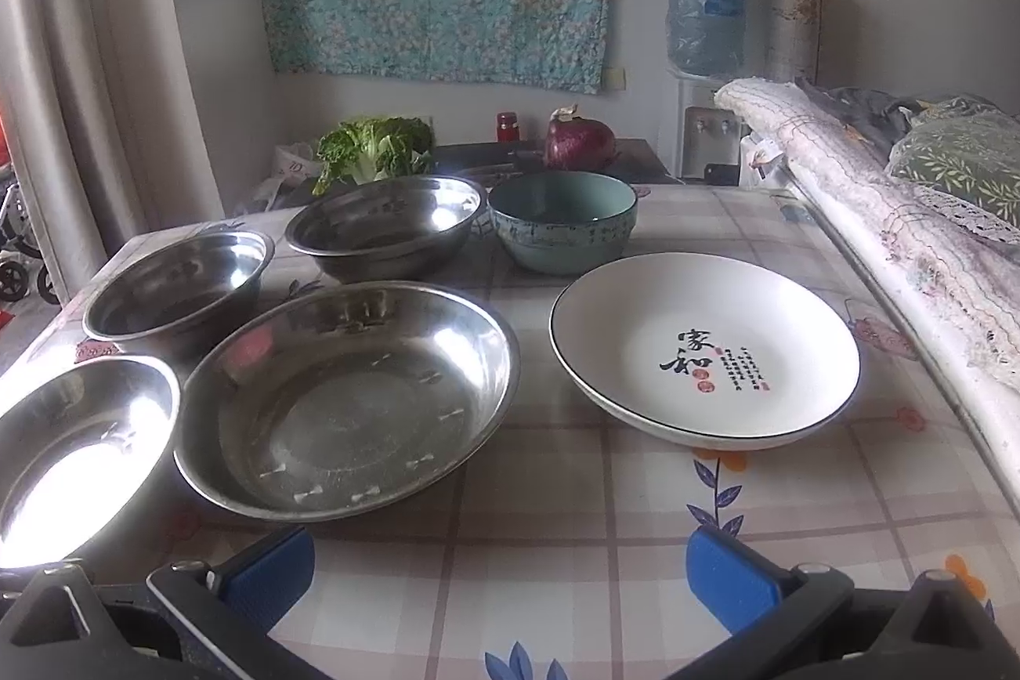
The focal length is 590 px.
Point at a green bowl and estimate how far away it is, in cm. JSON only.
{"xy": [566, 240], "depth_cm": 39.4}
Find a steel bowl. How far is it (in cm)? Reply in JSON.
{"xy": [348, 399], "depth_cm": 34.4}
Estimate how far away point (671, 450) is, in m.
0.295
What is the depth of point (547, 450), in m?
0.302
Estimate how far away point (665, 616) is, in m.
0.224
